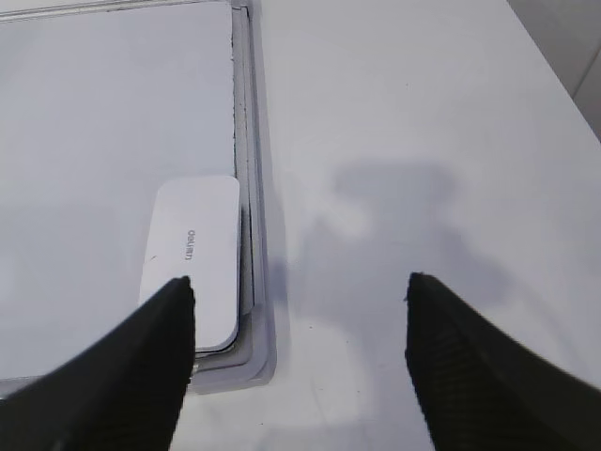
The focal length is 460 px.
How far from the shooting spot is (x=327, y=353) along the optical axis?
31.1 cm

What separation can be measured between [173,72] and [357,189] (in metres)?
0.234

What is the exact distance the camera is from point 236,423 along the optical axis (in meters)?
0.289

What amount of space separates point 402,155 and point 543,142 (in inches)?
4.91

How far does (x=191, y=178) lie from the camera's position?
356mm

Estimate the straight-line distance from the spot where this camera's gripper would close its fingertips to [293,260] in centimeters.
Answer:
23.2

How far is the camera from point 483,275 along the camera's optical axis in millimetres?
339

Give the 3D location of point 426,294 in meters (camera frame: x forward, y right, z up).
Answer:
(0.104, 0.028, -0.019)

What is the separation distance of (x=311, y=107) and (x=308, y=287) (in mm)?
191

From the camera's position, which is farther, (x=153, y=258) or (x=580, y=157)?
(x=580, y=157)

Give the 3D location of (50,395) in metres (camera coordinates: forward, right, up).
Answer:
(0.070, -0.038, -0.028)

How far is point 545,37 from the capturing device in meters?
0.704

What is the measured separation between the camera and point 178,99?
0.451m

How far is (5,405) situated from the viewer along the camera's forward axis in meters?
0.067

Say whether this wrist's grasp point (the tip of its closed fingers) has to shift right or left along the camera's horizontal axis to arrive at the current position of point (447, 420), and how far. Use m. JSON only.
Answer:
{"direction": "right", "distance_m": 0.030}

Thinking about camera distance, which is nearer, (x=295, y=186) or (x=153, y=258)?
(x=153, y=258)

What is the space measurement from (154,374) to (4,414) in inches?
1.17

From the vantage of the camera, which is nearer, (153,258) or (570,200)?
(153,258)

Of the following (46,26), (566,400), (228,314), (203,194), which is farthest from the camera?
(46,26)

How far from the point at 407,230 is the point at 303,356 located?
0.127 metres

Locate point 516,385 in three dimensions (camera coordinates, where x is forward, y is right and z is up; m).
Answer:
(0.072, 0.033, -0.027)

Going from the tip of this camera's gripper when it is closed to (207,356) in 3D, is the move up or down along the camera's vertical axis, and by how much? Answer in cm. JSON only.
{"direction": "down", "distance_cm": 6.9}

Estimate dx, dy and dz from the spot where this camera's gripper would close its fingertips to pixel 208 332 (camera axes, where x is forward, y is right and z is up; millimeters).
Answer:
(162, -57, -50)

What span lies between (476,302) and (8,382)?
1.036 ft

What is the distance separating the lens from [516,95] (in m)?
0.446

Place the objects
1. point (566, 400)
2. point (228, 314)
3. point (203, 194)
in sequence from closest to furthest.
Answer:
point (566, 400)
point (228, 314)
point (203, 194)

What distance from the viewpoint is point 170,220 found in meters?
0.326
